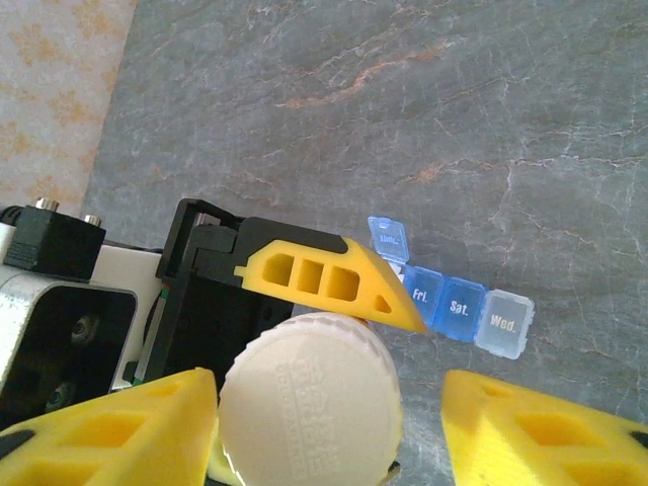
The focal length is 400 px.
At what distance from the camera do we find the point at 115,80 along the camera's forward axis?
61.4 centimetres

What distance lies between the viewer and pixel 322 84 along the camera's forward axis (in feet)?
1.25

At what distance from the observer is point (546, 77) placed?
0.27m

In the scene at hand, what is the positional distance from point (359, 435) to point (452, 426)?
0.02 meters

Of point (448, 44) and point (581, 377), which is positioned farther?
point (448, 44)

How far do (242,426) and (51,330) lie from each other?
5.1 centimetres

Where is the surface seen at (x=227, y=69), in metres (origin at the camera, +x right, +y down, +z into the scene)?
(-0.118, -0.200, 0.462)

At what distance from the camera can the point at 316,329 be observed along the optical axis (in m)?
0.09

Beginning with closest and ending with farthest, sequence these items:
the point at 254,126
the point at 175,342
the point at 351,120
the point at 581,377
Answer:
the point at 175,342
the point at 581,377
the point at 351,120
the point at 254,126

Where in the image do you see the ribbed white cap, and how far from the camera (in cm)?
(309,405), 8.4 cm

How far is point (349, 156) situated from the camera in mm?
355

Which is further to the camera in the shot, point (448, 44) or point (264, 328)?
point (448, 44)

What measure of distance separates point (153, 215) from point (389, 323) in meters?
0.47

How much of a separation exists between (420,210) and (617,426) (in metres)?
0.26

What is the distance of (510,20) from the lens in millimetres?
287

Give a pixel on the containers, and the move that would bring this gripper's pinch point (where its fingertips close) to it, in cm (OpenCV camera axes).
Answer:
(451, 304), offset (8.4, 0.9, 17.7)

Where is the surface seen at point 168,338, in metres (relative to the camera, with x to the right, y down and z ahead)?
(-0.057, 0.035, 0.141)

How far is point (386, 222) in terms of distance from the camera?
0.27 meters

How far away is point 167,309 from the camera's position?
145 millimetres
